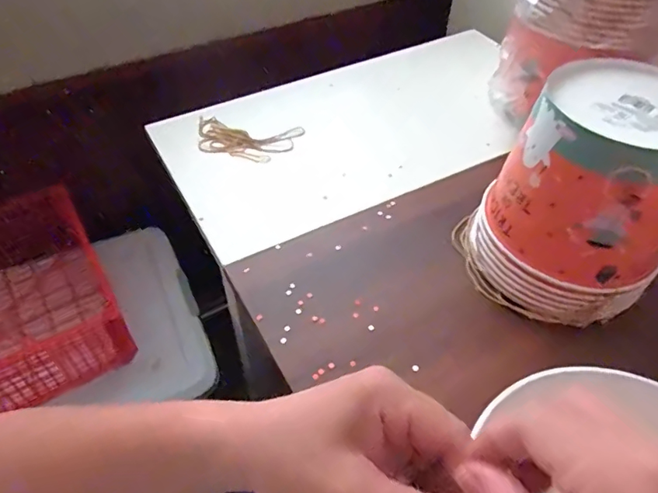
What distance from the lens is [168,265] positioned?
1097 mm

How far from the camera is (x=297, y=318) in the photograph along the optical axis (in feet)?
1.54

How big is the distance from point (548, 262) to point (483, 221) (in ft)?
0.26

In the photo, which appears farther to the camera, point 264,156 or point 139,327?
point 139,327

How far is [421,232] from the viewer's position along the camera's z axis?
1.772 feet

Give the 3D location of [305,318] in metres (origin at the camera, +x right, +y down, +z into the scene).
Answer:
(-0.022, 0.067, 0.469)

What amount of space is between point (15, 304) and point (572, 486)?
1013mm

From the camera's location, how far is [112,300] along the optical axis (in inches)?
38.94

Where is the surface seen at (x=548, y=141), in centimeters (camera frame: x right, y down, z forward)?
(17.2, -8.2, 40.2)

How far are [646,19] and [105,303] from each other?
0.96 metres

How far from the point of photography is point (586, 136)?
37.4 centimetres

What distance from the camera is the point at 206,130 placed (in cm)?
67.2

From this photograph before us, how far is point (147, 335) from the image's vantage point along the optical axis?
1.13 m

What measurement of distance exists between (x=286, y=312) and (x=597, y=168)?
0.28m

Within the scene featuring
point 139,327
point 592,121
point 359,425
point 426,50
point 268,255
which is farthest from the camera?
point 139,327

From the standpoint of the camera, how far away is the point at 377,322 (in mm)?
467

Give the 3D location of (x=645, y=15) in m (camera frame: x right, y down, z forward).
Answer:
(0.332, -0.243, 0.544)

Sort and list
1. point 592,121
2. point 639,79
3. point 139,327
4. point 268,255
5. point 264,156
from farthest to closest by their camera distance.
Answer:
point 139,327 > point 264,156 > point 268,255 > point 639,79 > point 592,121

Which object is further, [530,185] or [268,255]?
[268,255]

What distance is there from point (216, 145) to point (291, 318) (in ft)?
0.94

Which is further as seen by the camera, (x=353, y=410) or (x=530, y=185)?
(x=530, y=185)

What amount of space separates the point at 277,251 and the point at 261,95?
1.021ft

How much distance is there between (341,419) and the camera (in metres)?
0.23
